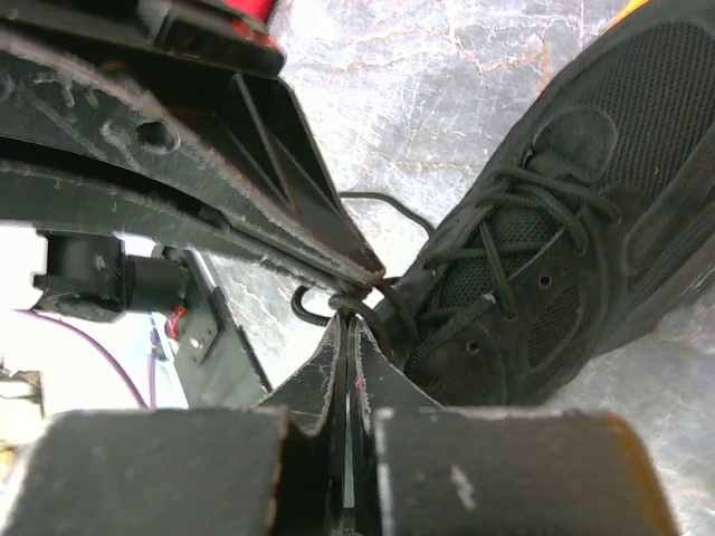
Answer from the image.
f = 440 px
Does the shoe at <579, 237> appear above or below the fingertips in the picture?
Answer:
In the picture, the shoe at <579, 237> is above the fingertips.
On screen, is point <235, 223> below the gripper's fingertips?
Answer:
No.
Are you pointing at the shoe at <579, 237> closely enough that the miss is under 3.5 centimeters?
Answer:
No.
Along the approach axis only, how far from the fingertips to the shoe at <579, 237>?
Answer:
Something like 1.3 centimeters.
